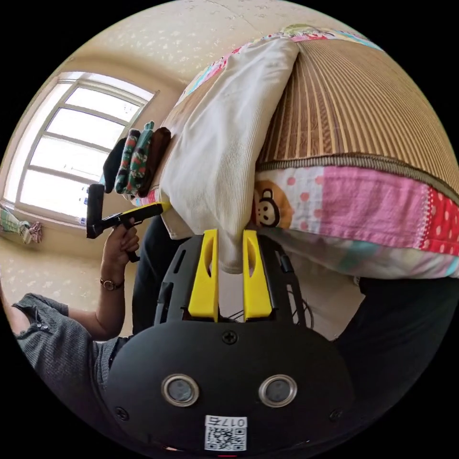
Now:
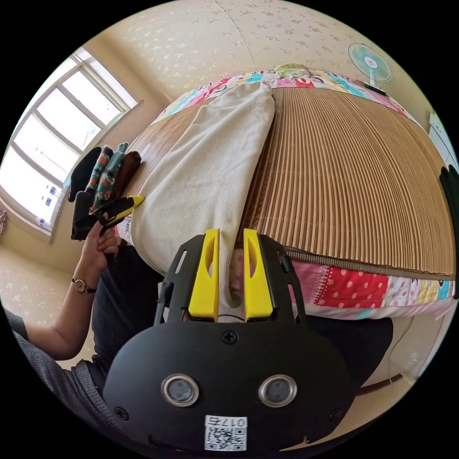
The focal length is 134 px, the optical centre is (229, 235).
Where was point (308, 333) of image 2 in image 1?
on the gripper
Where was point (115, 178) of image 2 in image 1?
[147, 155]
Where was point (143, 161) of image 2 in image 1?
[173, 135]
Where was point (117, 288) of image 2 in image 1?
[158, 262]
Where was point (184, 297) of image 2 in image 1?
on the gripper
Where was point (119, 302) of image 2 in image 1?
[160, 278]
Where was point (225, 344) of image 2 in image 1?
on the gripper
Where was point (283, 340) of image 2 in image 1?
on the gripper
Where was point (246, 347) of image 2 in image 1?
on the gripper
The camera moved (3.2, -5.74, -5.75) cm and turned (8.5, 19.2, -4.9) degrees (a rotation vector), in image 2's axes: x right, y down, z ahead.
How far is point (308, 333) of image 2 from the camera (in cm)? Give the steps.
In image 1: it moves with the camera, so can't triangulate
Estimated depth: about 4.3 cm
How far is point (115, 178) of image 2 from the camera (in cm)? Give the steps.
In image 1: (147, 155)
Lens distortion: too large to triangulate
Estimated depth: about 37.5 cm
